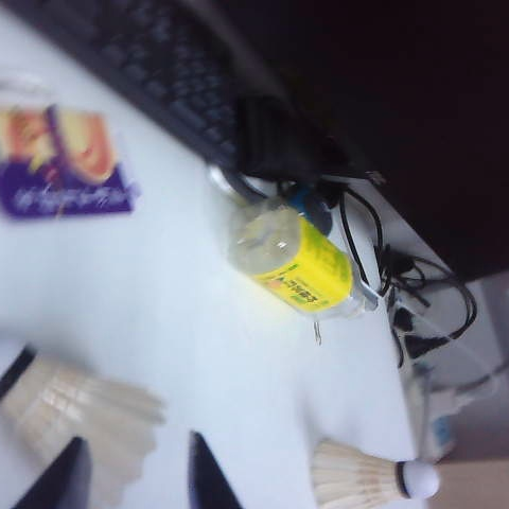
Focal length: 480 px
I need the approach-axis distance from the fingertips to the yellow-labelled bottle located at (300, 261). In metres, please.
0.262 meters.

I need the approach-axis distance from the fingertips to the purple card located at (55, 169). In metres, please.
0.199 meters.

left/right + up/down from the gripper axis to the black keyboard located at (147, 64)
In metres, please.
0.021 meters left and 0.033 meters up.

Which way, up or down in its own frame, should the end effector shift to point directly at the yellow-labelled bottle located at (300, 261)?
Down.

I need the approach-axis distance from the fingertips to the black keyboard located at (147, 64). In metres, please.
0.299 meters.

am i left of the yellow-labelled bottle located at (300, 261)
Yes.

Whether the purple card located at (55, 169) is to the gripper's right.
No.

